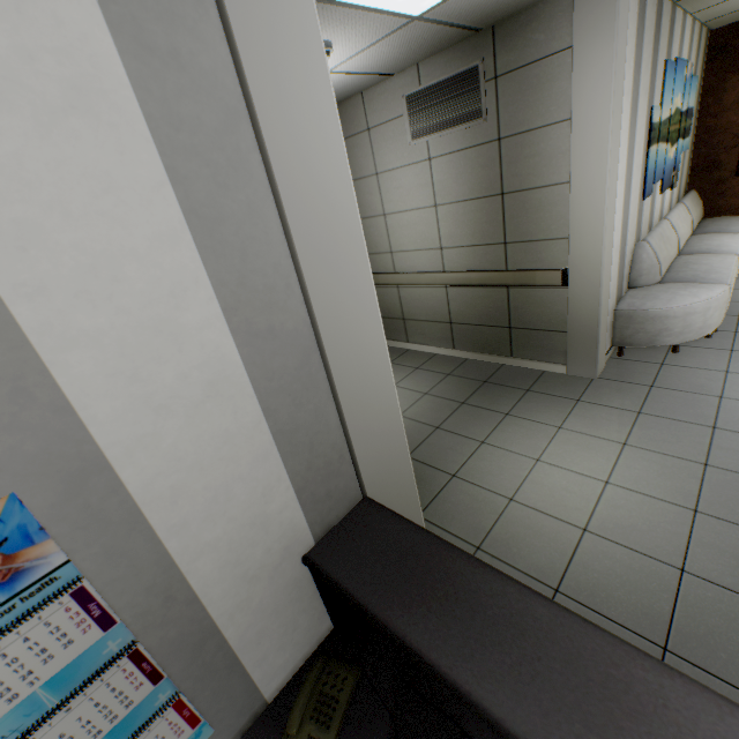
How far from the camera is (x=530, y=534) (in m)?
2.50

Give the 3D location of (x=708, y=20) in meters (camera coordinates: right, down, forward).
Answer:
(4.40, -4.54, 4.80)

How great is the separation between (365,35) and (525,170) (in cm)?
180

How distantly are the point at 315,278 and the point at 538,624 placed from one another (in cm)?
114

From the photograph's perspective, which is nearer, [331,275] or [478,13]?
[331,275]

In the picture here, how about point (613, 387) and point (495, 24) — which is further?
point (613, 387)

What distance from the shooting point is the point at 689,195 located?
19.8 feet

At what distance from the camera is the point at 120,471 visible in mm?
886

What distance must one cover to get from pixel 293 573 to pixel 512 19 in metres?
4.31

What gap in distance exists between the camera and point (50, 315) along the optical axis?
750mm

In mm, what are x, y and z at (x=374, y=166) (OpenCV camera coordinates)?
(65, -2545, 4641)

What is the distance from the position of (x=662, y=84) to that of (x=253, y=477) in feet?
18.6

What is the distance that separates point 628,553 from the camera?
2.25 m

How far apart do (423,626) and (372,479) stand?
590mm

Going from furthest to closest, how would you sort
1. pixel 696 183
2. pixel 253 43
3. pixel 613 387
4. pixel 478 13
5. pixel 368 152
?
pixel 696 183 > pixel 368 152 > pixel 613 387 > pixel 478 13 > pixel 253 43

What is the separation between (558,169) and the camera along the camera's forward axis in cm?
334

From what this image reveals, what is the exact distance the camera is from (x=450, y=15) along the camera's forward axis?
2750mm

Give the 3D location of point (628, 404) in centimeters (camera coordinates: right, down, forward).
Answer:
(243, 33, 346)

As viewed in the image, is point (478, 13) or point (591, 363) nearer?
point (478, 13)

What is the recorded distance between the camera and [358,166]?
15.8 ft

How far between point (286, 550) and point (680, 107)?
22.6ft

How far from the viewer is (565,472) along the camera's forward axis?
290cm

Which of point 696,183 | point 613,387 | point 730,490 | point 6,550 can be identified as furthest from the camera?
point 696,183
